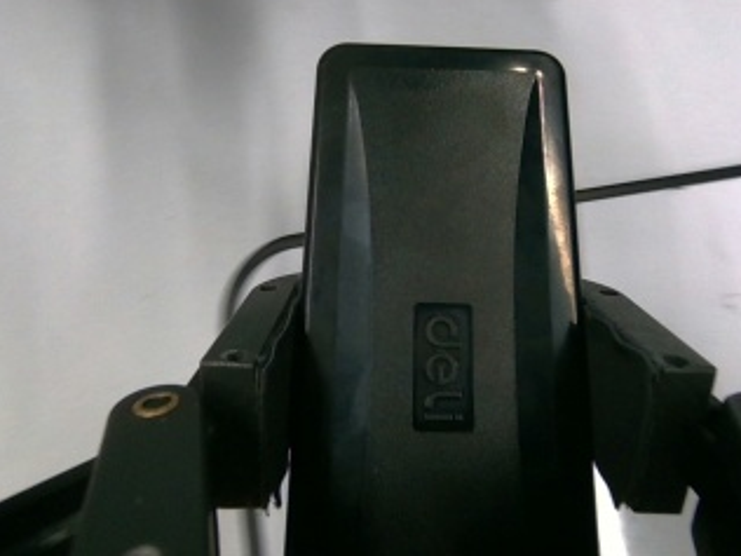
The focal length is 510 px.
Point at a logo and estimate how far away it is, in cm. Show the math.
Location: (444, 327)
Edge pixels: (443, 306), (443, 430)
Size in pixels = 430 - 306 = 124 px
Real size ≈ 1.8 cm
Distance from the camera = focal length * real size / size in pixels = 510 * 1.8 / 124 = 7.4 cm
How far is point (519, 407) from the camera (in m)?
0.075
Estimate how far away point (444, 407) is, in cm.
7.5
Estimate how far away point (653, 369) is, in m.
0.062
